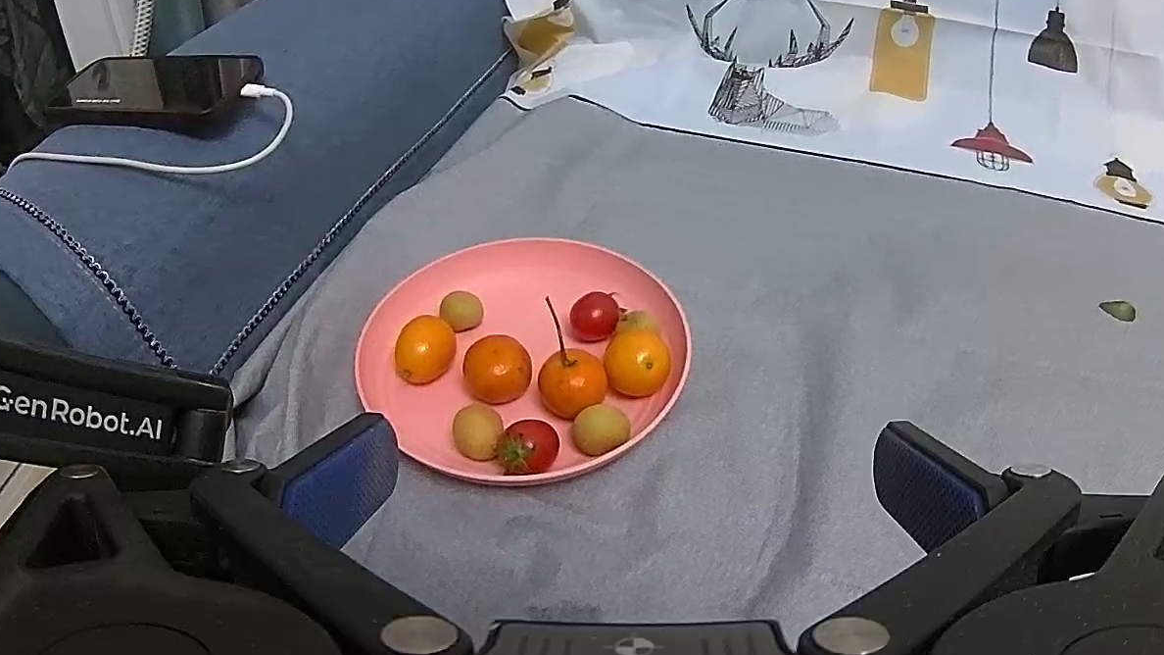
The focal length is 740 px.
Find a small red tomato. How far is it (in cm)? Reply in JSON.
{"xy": [526, 450], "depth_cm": 36.2}
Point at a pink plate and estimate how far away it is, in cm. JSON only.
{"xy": [509, 277], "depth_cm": 49.4}
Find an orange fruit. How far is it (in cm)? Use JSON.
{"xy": [499, 371], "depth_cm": 40.2}
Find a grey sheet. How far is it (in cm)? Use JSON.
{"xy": [848, 299], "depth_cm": 49.1}
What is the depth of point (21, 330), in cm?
30.6
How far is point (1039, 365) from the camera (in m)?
0.428
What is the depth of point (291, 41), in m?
0.496
